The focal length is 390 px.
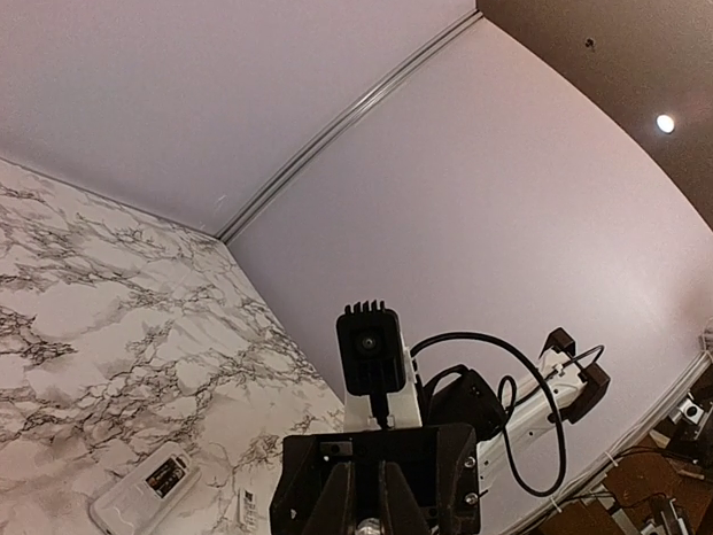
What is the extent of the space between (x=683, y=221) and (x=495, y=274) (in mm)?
510

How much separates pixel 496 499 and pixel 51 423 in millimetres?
843

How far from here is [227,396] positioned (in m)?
0.493

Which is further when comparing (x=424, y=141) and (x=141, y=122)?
(x=424, y=141)

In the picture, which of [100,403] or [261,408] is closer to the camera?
[100,403]

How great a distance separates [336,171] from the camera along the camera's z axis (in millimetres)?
942

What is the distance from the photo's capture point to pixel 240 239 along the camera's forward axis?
3.229 ft

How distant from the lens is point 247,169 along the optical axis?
0.862 metres

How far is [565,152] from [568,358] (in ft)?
2.016

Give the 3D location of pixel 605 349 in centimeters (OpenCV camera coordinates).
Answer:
(54.3, 17.6, 71.2)

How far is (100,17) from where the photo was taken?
37.3 cm

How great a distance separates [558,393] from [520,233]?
0.508m

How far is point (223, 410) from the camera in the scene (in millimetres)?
462

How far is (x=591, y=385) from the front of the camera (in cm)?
36.5

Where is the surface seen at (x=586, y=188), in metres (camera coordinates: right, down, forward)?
(0.528, -0.185, 0.775)

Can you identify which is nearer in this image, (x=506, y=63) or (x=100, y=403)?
(x=100, y=403)

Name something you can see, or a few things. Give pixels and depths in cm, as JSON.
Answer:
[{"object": "marble table", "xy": [92, 327], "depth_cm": 36.5}, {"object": "white remote control", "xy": [144, 490], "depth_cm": 24.9}]

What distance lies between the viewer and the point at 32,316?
0.294 meters
